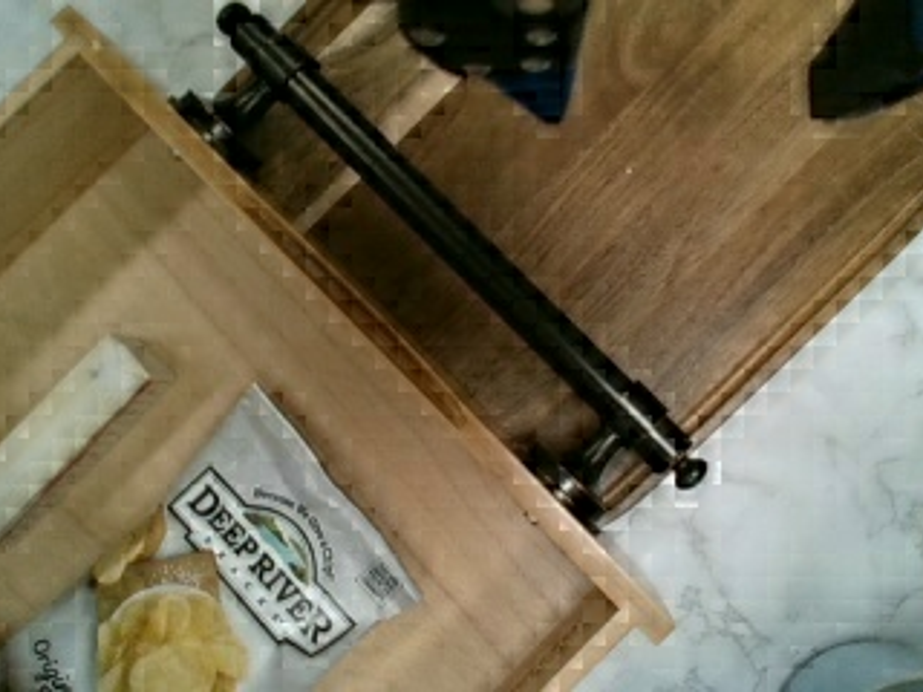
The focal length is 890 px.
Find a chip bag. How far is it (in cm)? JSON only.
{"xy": [252, 555], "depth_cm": 41.4}
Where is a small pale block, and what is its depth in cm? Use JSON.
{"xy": [41, 439], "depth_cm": 41.8}
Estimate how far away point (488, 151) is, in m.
0.474
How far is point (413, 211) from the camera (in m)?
0.400
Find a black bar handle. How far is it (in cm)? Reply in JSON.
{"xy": [454, 240], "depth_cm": 39.7}
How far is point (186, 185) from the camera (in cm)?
46.4
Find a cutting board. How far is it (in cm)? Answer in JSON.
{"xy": [699, 246], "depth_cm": 46.3}
